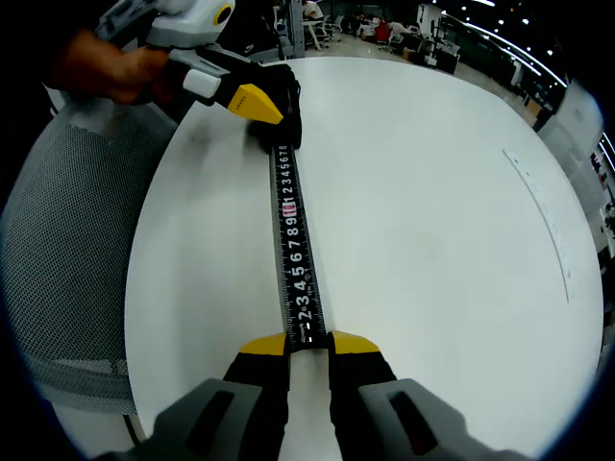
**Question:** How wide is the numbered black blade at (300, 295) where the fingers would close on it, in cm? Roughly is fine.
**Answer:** 2 centimetres

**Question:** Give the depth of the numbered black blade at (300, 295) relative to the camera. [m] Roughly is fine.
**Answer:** 0.12 metres

